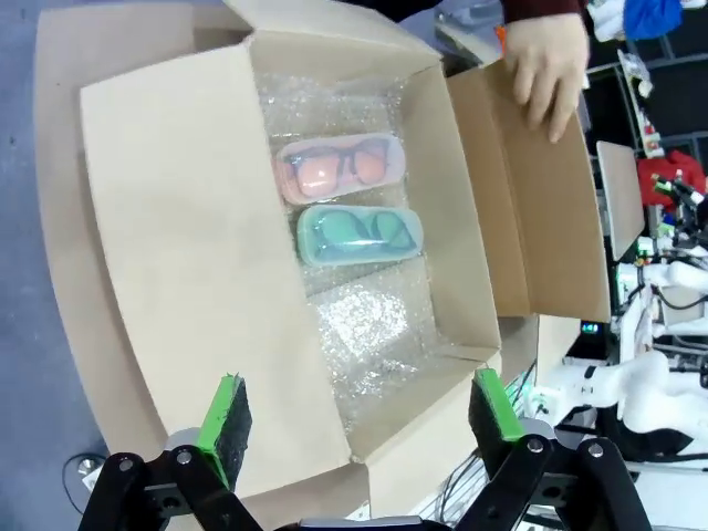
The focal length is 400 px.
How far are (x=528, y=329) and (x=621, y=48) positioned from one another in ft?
15.13

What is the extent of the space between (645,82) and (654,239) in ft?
7.78

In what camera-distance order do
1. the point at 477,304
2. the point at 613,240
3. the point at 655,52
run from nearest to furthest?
the point at 477,304 → the point at 613,240 → the point at 655,52

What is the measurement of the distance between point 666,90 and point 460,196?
15.430 ft

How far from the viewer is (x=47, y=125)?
0.798ft

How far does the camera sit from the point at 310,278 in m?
0.40

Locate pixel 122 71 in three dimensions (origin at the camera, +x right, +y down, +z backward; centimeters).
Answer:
(-20.5, -17.8, -28.3)

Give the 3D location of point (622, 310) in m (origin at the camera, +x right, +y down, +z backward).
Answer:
(1.478, 0.213, -1.855)

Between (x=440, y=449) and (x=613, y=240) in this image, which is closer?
(x=440, y=449)

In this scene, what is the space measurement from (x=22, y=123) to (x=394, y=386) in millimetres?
1143

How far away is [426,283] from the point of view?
50.4cm

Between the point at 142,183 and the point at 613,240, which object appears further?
the point at 613,240

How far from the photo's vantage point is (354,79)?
409 mm

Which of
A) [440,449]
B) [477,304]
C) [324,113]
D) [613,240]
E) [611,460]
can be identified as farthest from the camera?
[613,240]

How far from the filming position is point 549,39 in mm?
325

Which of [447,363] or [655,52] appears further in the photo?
[655,52]

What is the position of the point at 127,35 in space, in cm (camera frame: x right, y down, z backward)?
(-20.9, -21.8, -28.4)

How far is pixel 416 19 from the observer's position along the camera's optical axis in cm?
183.9

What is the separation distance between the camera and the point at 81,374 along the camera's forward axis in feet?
0.84

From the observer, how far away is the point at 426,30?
6.183 feet

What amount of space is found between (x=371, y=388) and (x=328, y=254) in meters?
0.16

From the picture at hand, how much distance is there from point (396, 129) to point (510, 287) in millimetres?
249

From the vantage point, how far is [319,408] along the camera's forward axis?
0.29 m
